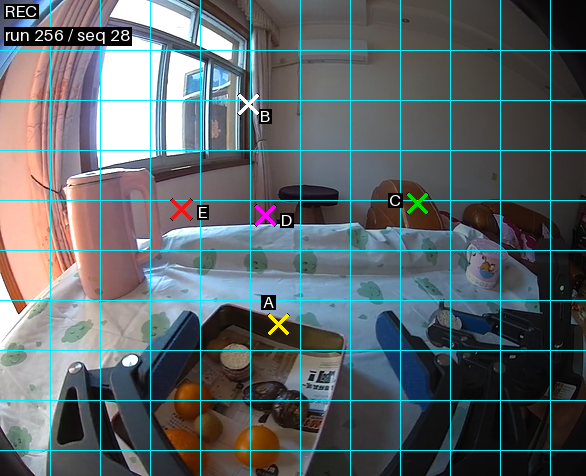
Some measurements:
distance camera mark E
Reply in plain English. Seen from the camera, mark E lies at a depth of 4.6 feet.
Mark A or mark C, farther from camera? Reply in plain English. In this photo, of mark A and mark C, the more distant one is mark C.
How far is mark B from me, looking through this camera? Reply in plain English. The camera sees mark B at a depth of 6.5 feet.
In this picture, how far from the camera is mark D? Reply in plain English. The distance between the lens and mark D is 7.9 feet.
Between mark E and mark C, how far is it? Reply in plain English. Measured point to point, mark C and mark E are 5.1 feet apart.
